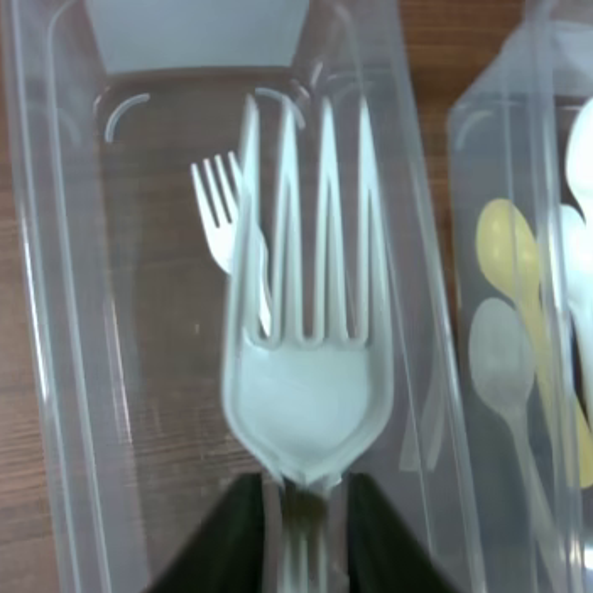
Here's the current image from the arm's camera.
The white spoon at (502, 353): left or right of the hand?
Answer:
right
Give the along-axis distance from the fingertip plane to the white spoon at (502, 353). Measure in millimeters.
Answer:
183
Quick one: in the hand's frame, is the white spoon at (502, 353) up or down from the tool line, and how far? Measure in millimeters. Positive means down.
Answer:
81
